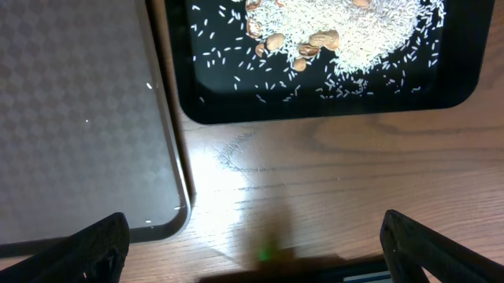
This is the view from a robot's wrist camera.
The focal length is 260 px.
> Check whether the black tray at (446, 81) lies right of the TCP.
yes
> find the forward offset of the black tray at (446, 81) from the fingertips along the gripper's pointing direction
19 cm
